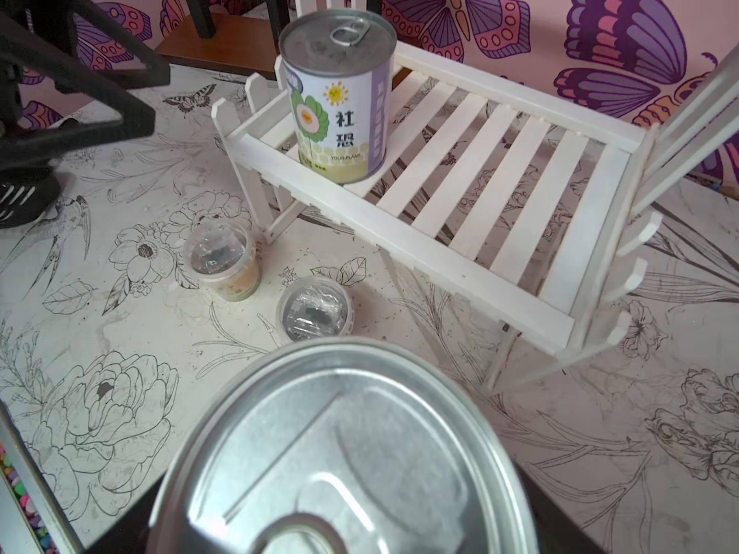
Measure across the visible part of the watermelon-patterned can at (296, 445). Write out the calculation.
Physical size ~ 6.9 cm
Edge pixels: (182, 445), (501, 445)
Apparent size = 501 - 182 = 319 px
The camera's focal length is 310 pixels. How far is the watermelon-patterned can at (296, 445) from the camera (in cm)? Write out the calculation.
Depth = focal length * physical size / apparent size = 310 * 6.9 / 319 = 6.7 cm
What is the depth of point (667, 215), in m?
0.388
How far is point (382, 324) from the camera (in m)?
0.335
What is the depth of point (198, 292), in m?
0.362
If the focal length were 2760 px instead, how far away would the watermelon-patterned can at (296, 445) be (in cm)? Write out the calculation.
Depth = focal length * physical size / apparent size = 2760 * 6.9 / 319 = 59.7 cm
